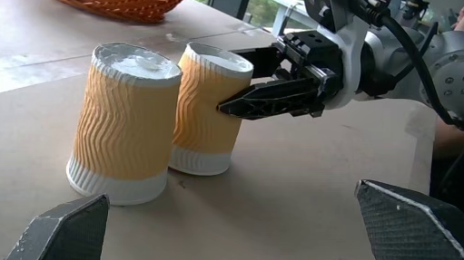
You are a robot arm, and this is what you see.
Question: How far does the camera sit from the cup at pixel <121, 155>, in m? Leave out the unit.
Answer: 0.215

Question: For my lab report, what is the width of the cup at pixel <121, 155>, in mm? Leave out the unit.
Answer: 56

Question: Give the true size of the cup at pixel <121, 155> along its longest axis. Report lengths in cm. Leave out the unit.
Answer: 9.7

